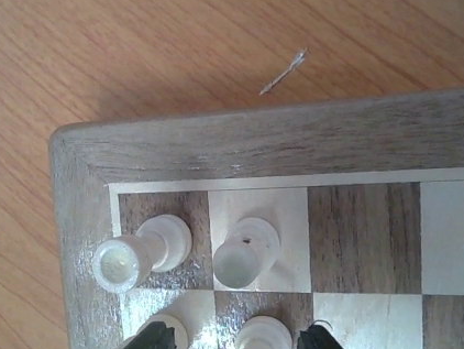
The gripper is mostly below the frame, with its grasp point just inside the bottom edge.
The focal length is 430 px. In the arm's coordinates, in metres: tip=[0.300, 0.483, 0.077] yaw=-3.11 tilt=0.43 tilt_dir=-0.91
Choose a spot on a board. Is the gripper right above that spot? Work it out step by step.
Board: pixel (404, 202)
Going straight down, the gripper lands at: (269, 298)
Gap right in the image ≈ 0.036 m
Gap up in the image ≈ 0.030 m
Image right, in the arm's axes = (cos(yaw), sin(yaw)) = (cos(-3.11), sin(-3.11)) = (-1.000, -0.032)
Image up, in the arm's axes = (-sin(yaw), cos(yaw)) = (0.032, -1.000)
Move = gap right × image right + gap up × image up = 0.036 × (-1.000, -0.032) + 0.030 × (0.032, -1.000) = (-0.035, -0.031) m
Target = tip + move = (0.300, 0.483) + (-0.035, -0.031) = (0.265, 0.452) m
Distance to move = √((-0.035)² + (-0.031)²) = 0.047 m
Lined up (within 0.02 m)? 0.047 ≥ 0.02, so no
